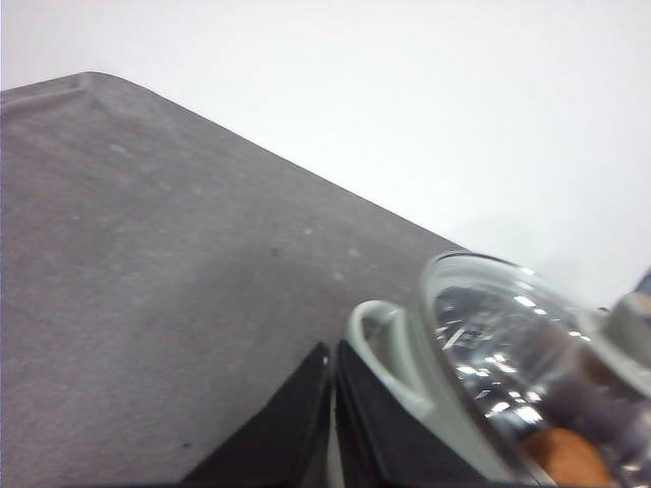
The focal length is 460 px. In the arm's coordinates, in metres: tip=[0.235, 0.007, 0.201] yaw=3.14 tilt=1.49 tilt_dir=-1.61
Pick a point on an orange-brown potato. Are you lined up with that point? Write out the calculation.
Orange-brown potato: pixel (570, 458)
Spot straight below the gripper: below the picture
Gap right in the picture ≈ 0.189 m
Gap up in the picture ≈ 0.093 m
Picture right, in the arm's axes = (cos(yaw), sin(yaw)) = (cos(3.14), sin(3.14)) = (-1.000, 0.002)
Picture up, in the arm's axes = (-sin(yaw), cos(yaw)) = (-0.002, -1.000)
Move = gap right × picture right + gap up × picture up = 0.189 × (-1.000, 0.002) + 0.093 × (-0.002, -1.000) = (-0.189, -0.093) m
New position = tip + move = (0.235, 0.007) + (-0.189, -0.093) = (0.046, -0.086) m
Length of the move = √((-0.189)² + (-0.093)²) = 0.211 m
Lined up (within 0.02 m)? 0.211 ≥ 0.02, so no
